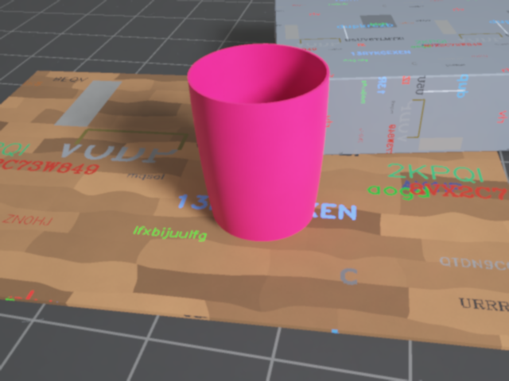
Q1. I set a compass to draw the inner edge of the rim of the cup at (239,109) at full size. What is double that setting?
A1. 7 cm

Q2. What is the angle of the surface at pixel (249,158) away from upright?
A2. 2°

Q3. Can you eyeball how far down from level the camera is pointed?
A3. 37°

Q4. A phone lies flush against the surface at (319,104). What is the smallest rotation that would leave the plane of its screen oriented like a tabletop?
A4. 89°

